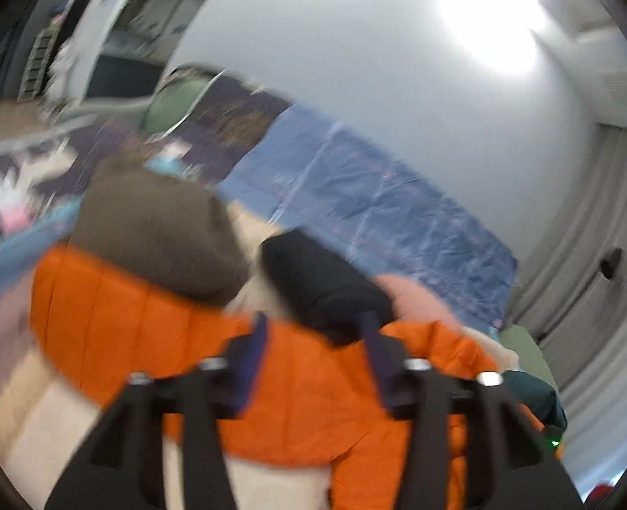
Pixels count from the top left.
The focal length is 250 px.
Prompt: How far does the point at (x=370, y=198) lie from the point of view of this shot?
Response: 99.3 cm.

Prompt: How far does the point at (x=158, y=123) lie from the point of view of this shot?
Response: 91.4 cm.

Prompt: How far does the point at (x=287, y=376) lie from the point of view of this shot?
Response: 23.0 cm.

Prompt: How far does the point at (x=233, y=94) lie from the point of view of this shot?
Response: 94.2 cm.

Prompt: How far does the point at (x=261, y=446) lie from the point of view of this shot?
Response: 17.5 cm.

Prompt: How far does the point at (x=319, y=334) lie from the point of view of this shot?
Response: 31.6 cm.

